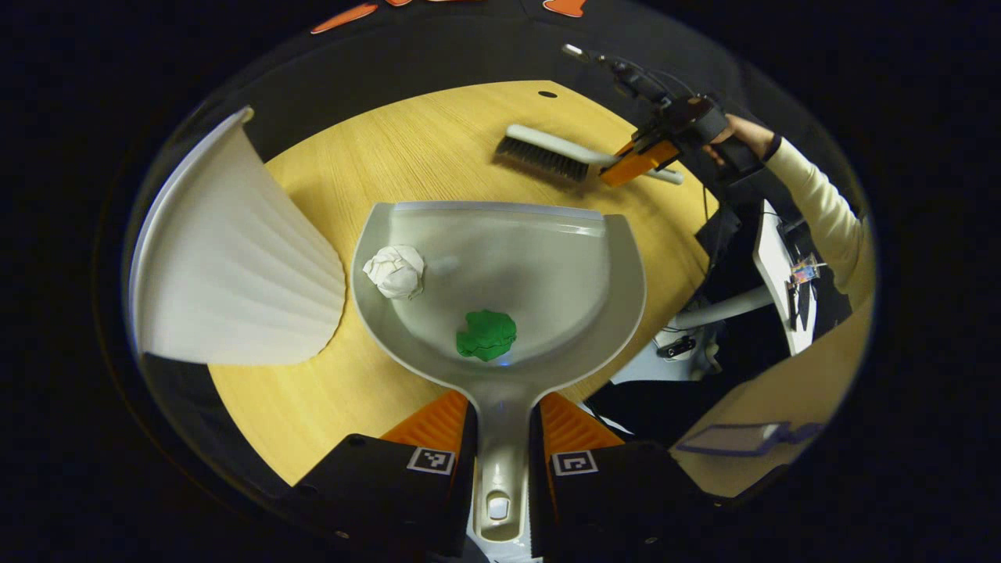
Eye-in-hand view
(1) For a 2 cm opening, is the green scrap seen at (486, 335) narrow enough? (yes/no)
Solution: no
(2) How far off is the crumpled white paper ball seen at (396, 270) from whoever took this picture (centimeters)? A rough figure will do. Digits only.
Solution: 15
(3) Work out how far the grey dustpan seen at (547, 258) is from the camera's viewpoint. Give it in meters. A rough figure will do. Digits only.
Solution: 0.17
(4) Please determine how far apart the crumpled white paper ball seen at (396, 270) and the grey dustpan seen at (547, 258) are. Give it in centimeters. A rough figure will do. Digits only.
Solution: 10
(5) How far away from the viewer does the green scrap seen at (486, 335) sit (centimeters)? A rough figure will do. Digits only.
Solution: 15
